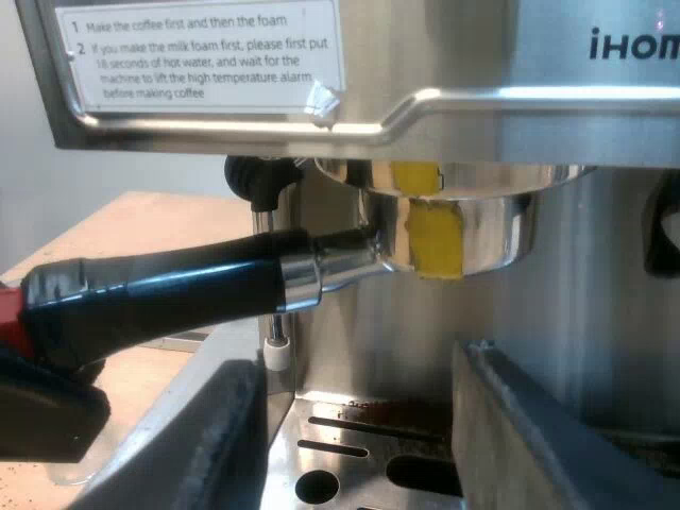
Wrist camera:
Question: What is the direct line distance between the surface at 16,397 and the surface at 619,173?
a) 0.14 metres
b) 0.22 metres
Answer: b

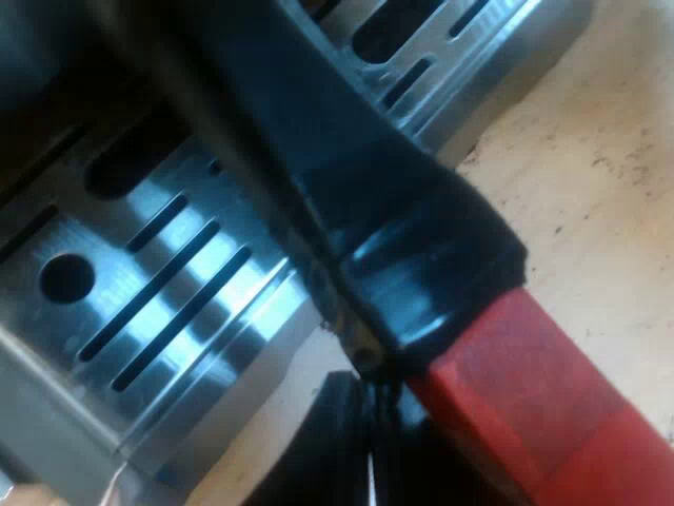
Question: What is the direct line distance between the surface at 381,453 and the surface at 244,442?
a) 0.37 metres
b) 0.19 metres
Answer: b

